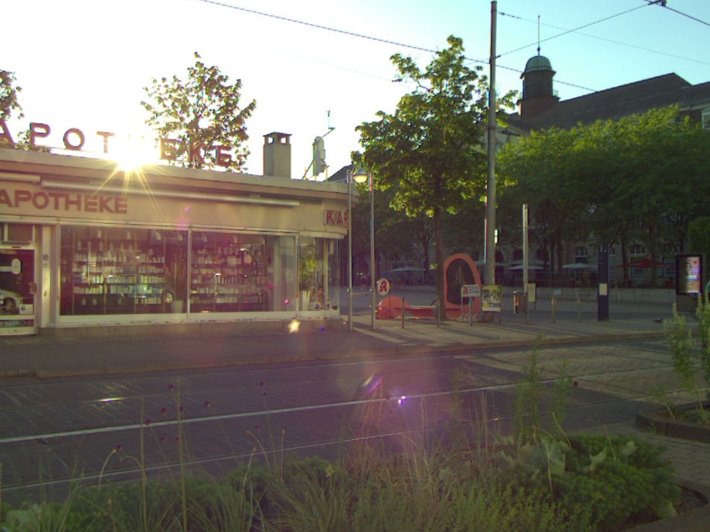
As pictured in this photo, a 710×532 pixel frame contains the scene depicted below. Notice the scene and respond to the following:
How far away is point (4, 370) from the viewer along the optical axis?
352 inches

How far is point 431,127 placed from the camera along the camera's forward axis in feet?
74.8

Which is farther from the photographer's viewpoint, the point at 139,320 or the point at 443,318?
the point at 443,318

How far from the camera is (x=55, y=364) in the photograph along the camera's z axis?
365 inches

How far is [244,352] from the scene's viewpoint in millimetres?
11527

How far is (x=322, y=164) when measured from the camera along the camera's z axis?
19679 mm

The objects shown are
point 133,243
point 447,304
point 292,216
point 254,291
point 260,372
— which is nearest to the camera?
point 260,372

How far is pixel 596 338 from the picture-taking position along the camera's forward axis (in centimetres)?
1721

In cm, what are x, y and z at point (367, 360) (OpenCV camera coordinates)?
(18, 158, 1170)

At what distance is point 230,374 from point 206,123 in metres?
17.5

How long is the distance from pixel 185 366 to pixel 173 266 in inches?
1396

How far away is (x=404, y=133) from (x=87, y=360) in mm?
16258

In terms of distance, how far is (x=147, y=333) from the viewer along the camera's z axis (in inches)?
584

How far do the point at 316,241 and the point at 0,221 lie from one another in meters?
9.56

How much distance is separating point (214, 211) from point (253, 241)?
27.5 m

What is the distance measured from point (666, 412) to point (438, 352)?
635 centimetres

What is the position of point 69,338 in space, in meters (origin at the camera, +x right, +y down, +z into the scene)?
(-6.07, 1.49, 13.25)

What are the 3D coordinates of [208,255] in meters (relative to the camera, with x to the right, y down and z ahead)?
(-11.65, -0.79, 50.85)

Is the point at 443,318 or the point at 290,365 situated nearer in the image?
the point at 290,365

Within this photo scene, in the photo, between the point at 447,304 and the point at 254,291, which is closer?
the point at 447,304

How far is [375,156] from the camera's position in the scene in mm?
23426

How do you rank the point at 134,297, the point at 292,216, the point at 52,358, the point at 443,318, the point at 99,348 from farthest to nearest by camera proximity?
the point at 134,297, the point at 443,318, the point at 292,216, the point at 99,348, the point at 52,358

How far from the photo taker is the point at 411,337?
16097 mm
